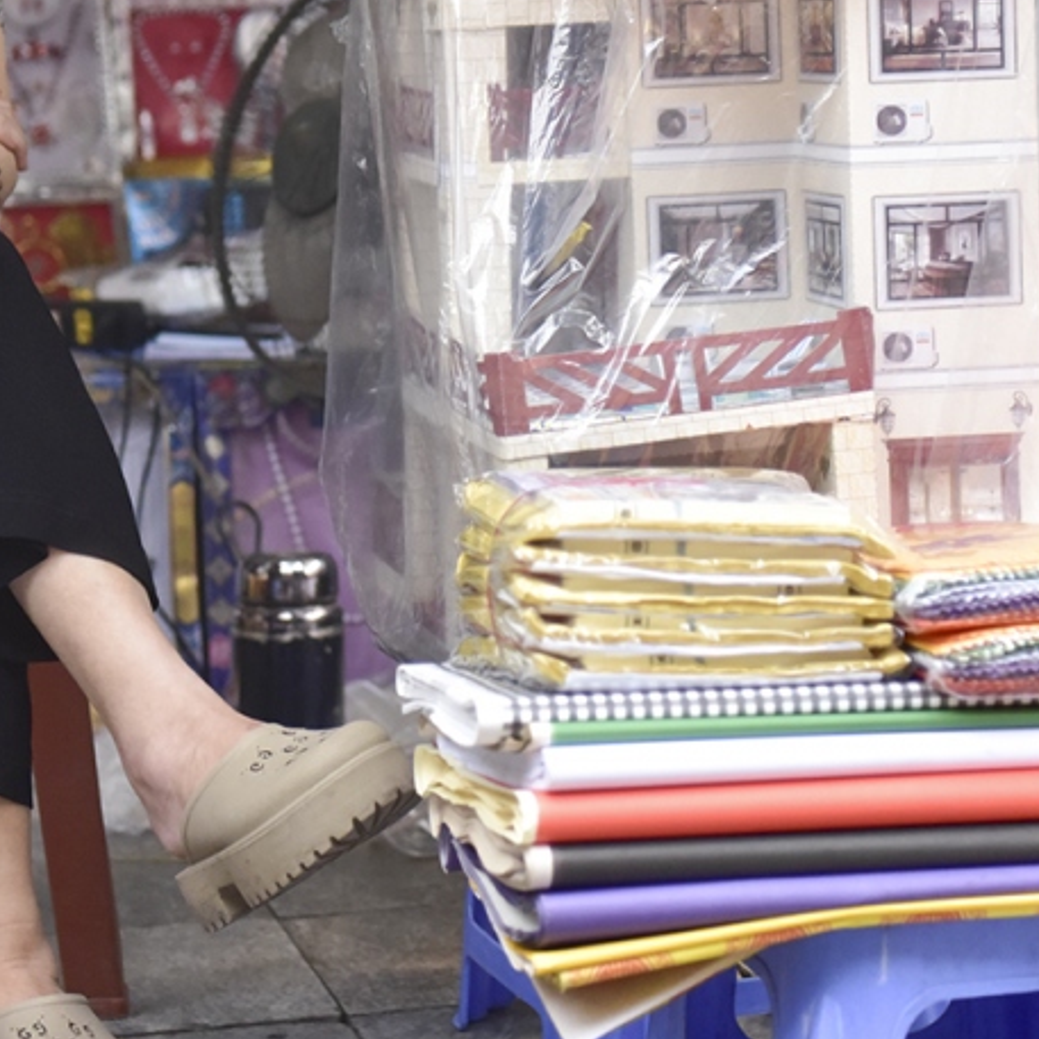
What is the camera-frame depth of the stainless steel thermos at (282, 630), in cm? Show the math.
Opposite edges: (288, 553), (288, 726)
Real size parallel to the image plane ~ 19.7 cm
Size in pixels = 726 - 553 = 173 px
Focal length ~ 2690 px
Distance from the camera = focal length * real size / size in pixels = 2690 * 19.7 / 173 = 306.3 cm
